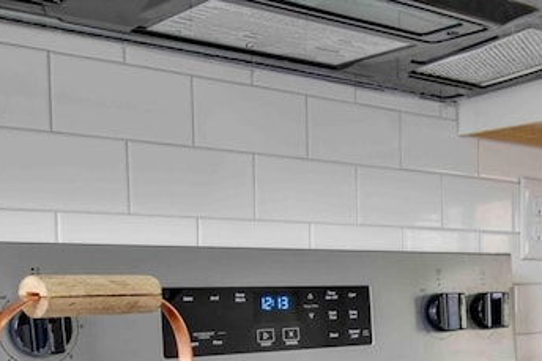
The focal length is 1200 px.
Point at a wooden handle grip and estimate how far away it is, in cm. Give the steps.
Pixel: (89, 295)
Endpoints: (21, 295), (159, 294)
Size in pixels = sqrt((159 - 21)**2 + (295 - 294)**2) = 138 px
True size ~ 10.4 cm
Distance from the camera = focal length * true size / size in pixels = 1200 * 10.4 / 138 = 90.4 cm
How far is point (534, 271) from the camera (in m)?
1.509
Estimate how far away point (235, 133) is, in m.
1.174
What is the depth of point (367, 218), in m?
1.292
